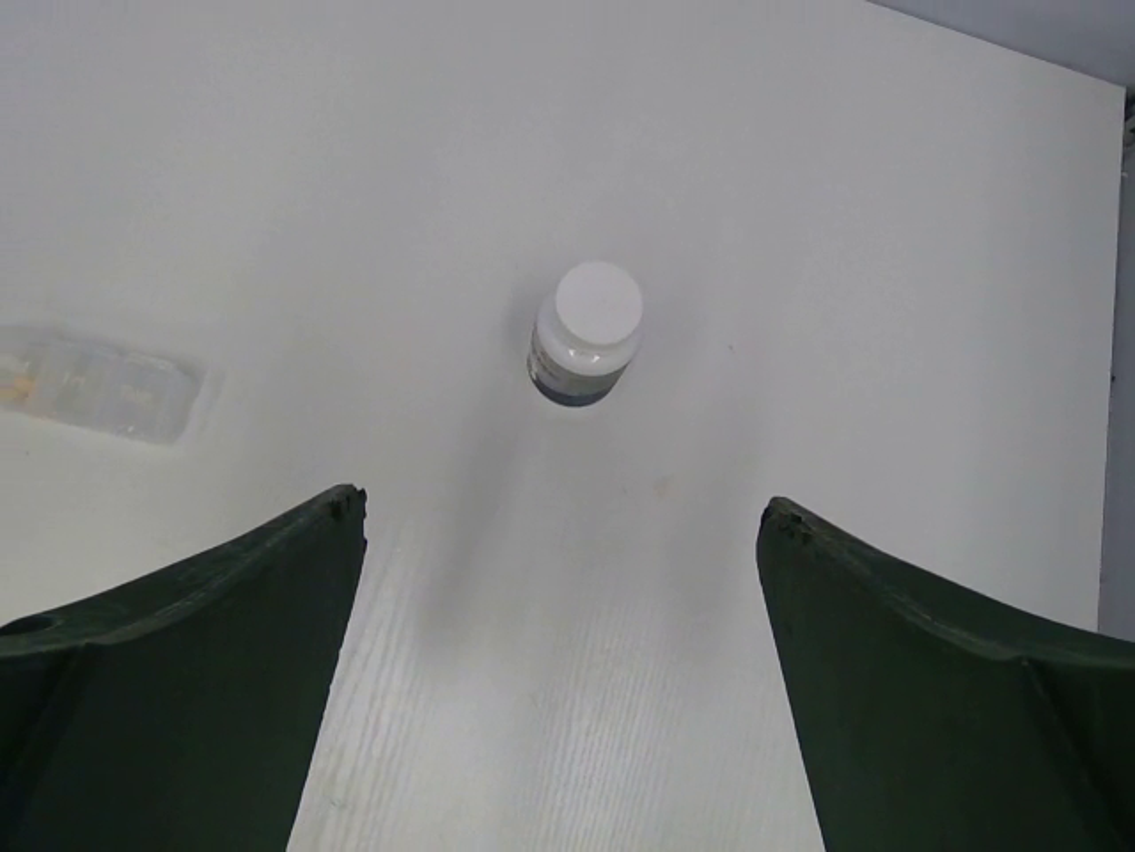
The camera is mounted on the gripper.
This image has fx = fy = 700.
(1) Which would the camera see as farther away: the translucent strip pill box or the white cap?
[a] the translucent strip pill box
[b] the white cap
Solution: a
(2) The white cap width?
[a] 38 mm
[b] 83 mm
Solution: a
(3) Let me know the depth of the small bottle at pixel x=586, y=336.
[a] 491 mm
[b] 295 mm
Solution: b
